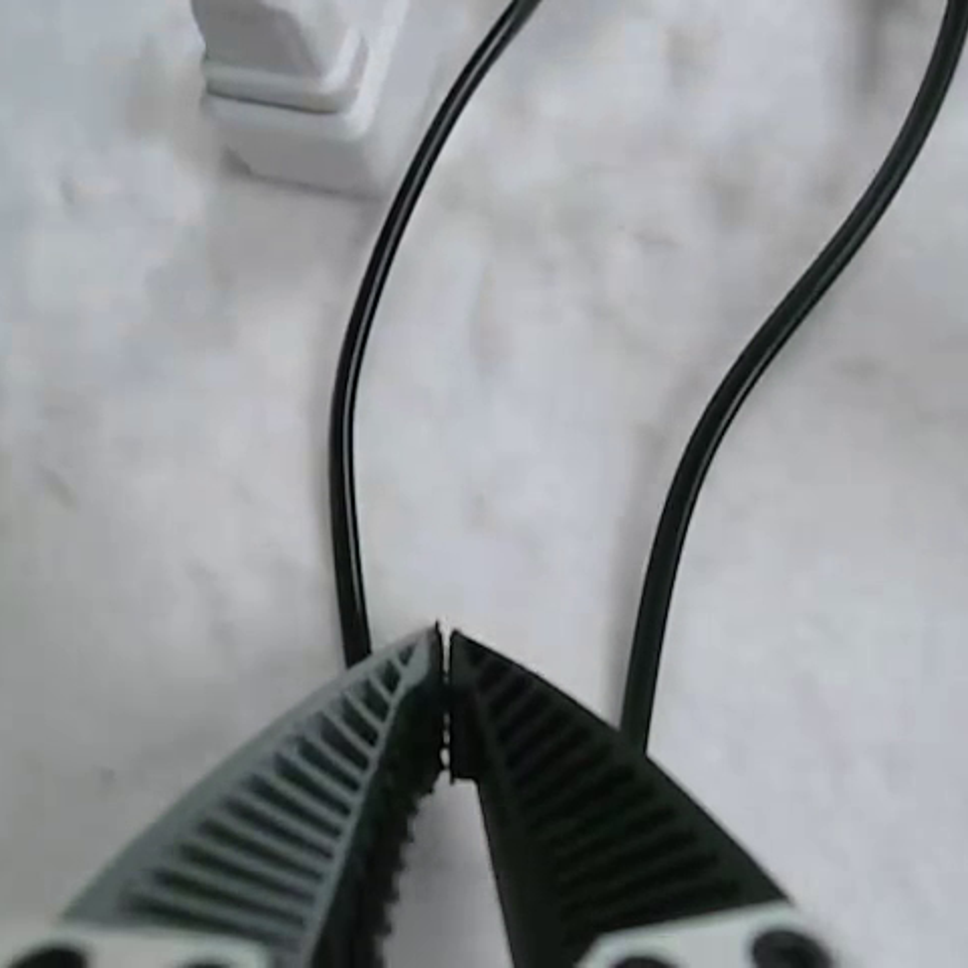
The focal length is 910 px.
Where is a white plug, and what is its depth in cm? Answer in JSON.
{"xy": [315, 91], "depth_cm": 13.3}
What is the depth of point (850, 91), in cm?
14.8
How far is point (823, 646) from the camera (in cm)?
13.5
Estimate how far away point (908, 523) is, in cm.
13.6
